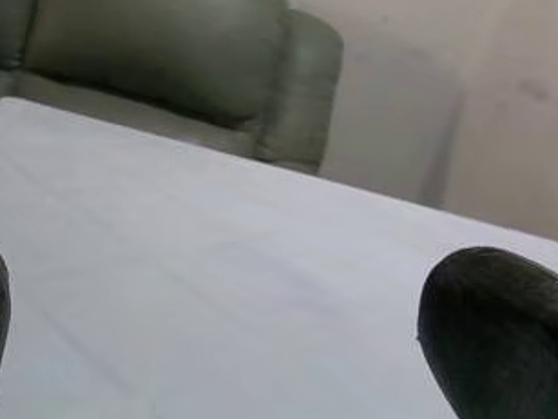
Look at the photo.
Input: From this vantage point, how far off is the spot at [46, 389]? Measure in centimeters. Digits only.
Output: 29.4
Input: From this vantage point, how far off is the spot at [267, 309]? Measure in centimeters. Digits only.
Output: 45.8
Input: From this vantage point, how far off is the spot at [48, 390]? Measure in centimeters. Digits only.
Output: 29.3
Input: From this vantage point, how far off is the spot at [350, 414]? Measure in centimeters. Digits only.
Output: 36.4
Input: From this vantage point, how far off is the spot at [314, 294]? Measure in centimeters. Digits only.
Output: 51.1
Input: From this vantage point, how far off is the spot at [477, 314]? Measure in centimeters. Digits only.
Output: 9.6
